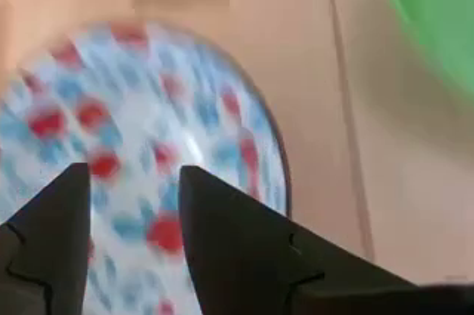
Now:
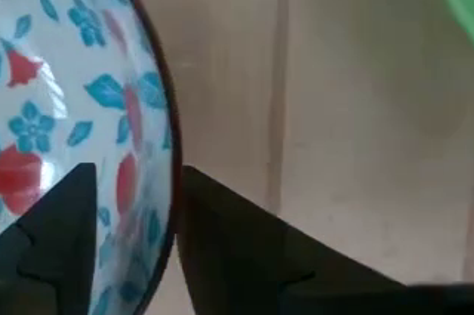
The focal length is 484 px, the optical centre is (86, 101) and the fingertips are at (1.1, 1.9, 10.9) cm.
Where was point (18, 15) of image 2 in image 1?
[160, 123]
